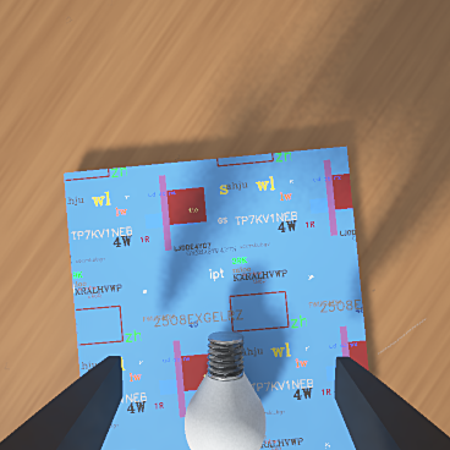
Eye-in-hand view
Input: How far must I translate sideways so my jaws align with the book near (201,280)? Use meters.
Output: Maybe 0.01 meters to the left.
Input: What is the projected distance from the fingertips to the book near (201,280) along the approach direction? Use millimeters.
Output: Roughly 28 millimeters.
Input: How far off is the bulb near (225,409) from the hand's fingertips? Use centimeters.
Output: Around 1 centimeter, I'd say.
